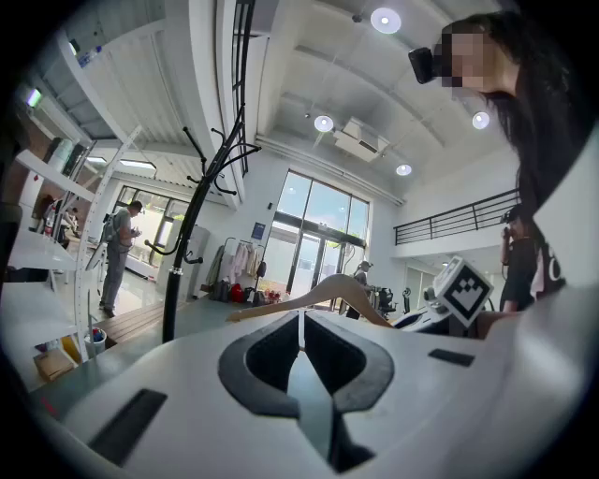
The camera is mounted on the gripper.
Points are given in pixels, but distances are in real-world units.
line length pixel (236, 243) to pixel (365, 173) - 16.9 ft
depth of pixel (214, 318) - 6.5 ft
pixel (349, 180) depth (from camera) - 16.1 ft
